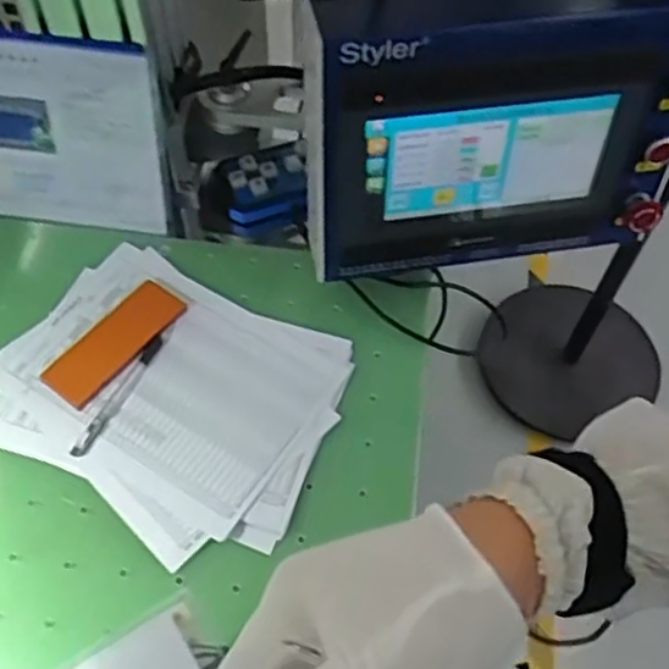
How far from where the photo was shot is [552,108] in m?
0.653

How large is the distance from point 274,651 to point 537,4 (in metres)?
0.500

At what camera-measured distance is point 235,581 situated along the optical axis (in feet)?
2.236

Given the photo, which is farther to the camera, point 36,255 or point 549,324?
point 549,324

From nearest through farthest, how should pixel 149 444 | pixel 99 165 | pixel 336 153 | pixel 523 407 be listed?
pixel 336 153 < pixel 149 444 < pixel 99 165 < pixel 523 407

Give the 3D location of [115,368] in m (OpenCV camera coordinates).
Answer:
(-0.217, 0.033, 0.772)

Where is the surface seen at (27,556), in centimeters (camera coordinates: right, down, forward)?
(-26.8, 19.4, 68.5)

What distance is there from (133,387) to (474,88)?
420mm

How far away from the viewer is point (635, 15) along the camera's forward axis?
0.611 metres

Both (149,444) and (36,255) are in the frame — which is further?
(36,255)

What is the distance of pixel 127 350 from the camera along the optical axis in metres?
0.783

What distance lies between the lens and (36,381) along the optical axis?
30.02 inches

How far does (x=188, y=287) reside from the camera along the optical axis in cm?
82.7

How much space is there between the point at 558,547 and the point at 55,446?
541mm

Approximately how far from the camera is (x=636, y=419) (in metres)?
0.344

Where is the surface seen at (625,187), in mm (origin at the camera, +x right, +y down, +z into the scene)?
(286, -145, 765)

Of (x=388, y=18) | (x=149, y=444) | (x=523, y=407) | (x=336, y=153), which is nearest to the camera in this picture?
(x=388, y=18)

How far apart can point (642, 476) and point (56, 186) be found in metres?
0.711

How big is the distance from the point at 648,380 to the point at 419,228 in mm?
1024

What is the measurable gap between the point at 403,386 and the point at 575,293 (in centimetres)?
98.0

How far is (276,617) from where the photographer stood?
30.9cm

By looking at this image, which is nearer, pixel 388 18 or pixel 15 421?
pixel 388 18

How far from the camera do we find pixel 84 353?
2.567ft
